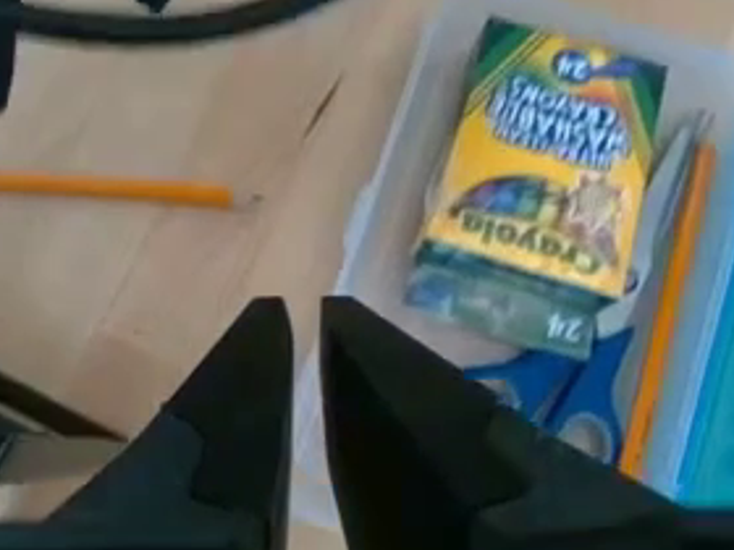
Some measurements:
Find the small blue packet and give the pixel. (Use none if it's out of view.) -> none
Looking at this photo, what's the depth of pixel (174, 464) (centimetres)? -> 6.4 centimetres
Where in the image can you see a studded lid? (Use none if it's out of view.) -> none
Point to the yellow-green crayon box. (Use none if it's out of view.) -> (541, 163)
